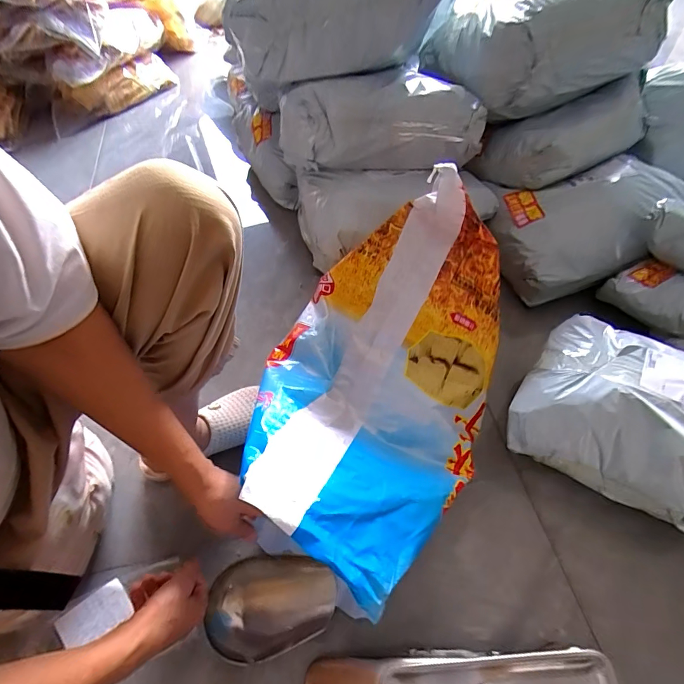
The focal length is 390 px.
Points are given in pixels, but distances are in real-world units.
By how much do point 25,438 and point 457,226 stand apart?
0.547 meters

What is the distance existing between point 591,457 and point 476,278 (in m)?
0.284

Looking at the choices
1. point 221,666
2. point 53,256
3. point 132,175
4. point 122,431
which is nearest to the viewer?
point 53,256

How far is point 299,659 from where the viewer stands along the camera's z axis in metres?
0.494

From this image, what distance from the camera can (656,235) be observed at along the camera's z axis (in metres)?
0.656

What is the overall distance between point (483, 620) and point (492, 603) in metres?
0.025

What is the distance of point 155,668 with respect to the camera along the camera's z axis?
50.3cm

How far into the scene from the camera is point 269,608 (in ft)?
1.664

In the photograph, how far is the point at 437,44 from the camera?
783 mm

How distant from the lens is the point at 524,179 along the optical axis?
0.770 m

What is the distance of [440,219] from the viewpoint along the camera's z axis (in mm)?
550

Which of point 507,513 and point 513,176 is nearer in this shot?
point 507,513

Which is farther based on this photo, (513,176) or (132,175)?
(513,176)

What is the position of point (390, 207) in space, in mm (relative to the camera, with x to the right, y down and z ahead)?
(96, -268, 778)

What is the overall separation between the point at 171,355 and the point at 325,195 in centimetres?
46.5

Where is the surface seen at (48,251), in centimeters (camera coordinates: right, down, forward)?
(-21.0, -6.5, 28.0)

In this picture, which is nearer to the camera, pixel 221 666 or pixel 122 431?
pixel 122 431

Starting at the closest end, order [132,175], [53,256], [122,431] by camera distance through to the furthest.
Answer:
[53,256]
[132,175]
[122,431]

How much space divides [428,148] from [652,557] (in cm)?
73.8

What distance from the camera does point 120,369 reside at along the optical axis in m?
0.351

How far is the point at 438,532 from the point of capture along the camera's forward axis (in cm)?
57.4

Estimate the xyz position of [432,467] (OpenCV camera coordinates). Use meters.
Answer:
(0.130, 0.181, 0.563)

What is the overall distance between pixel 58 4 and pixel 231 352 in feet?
4.577
